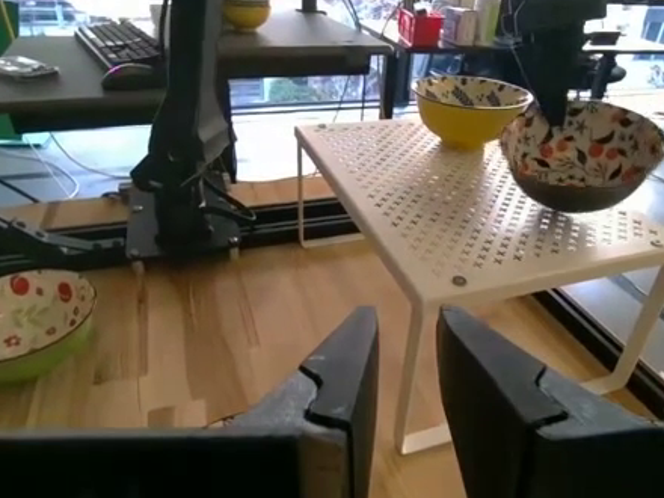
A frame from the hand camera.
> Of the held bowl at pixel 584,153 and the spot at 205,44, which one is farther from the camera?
The spot at 205,44
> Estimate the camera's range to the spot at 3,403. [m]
0.411 m
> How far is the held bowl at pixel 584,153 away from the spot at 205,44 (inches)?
14.0 in
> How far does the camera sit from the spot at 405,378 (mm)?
336 mm
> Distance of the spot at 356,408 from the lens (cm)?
6.5 cm
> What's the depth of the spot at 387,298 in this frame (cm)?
53.7 cm
